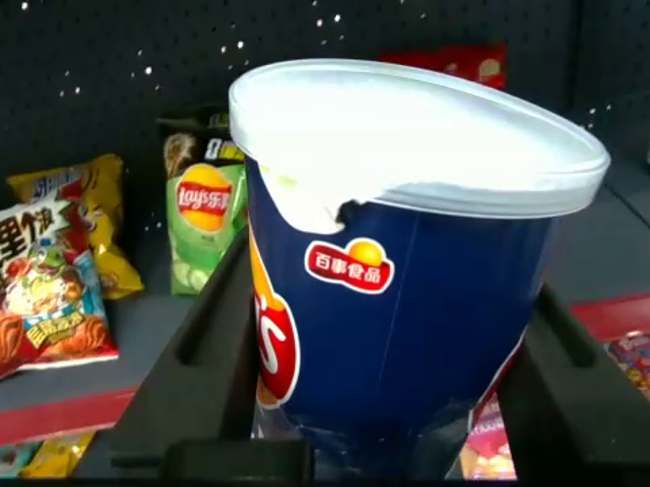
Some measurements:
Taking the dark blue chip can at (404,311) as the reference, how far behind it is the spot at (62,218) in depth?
46.0 cm
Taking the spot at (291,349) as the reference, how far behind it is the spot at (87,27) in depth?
44.7 cm
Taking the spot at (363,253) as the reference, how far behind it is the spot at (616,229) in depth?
38.8 cm
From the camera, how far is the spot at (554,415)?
8.1 cm
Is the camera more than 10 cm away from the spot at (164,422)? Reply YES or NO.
NO
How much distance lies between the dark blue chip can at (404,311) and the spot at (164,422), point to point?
4.6 cm
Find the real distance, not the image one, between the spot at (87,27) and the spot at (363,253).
60.4 cm
